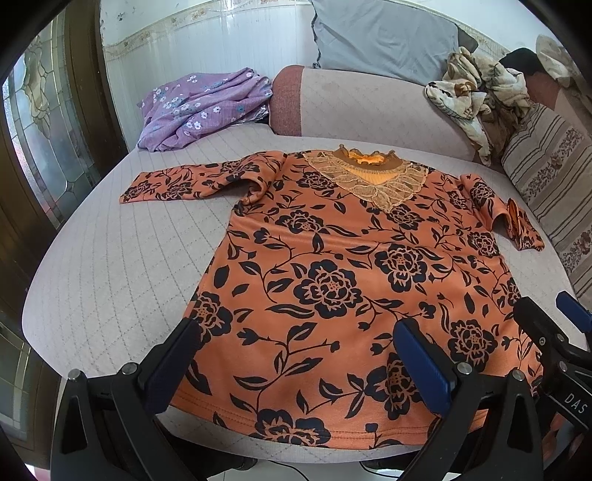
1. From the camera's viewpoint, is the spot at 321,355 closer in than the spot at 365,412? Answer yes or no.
No
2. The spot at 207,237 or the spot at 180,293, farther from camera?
The spot at 207,237 is deeper.
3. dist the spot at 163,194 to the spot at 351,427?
Around 467 mm, point to point.
